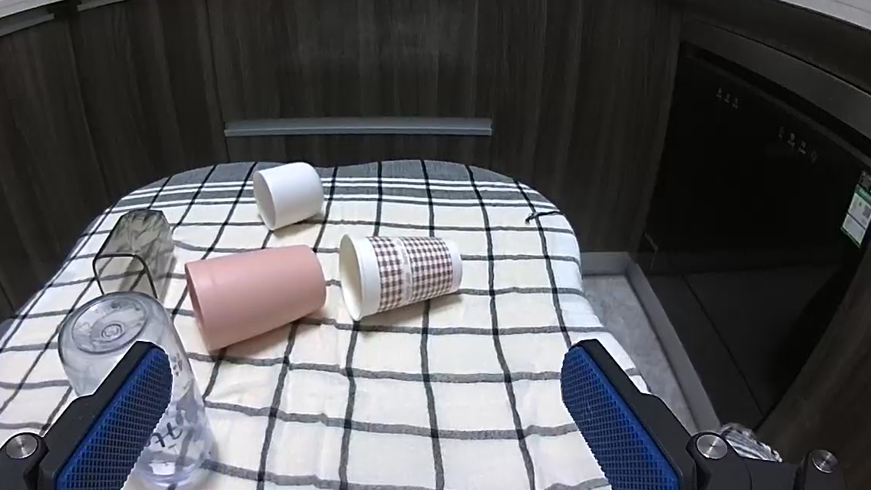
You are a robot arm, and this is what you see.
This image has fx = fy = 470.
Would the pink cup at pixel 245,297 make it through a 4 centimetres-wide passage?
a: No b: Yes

a

